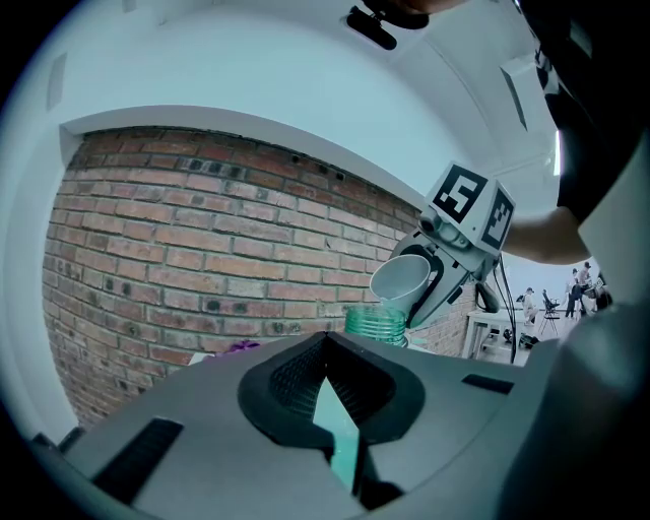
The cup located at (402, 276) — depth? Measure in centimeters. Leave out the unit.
20
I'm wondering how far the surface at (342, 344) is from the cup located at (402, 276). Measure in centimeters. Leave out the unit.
15
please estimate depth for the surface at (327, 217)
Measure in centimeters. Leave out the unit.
54
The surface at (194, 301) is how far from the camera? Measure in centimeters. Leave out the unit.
35
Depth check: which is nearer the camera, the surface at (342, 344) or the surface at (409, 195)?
surface at (342, 344)
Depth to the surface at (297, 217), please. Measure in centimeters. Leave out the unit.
49
